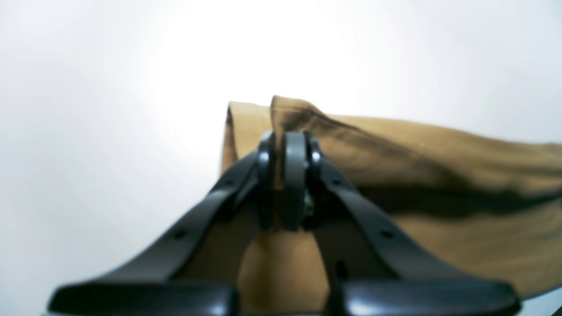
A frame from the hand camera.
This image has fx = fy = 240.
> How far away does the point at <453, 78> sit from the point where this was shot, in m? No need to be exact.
0.26 meters.
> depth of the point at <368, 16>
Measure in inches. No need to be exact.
10 inches.
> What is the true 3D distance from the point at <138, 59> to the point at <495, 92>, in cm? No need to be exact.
36 centimeters.
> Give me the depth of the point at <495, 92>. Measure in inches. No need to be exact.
10 inches.
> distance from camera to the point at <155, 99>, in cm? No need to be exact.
19 centimeters.
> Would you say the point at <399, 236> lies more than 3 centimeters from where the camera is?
Yes.
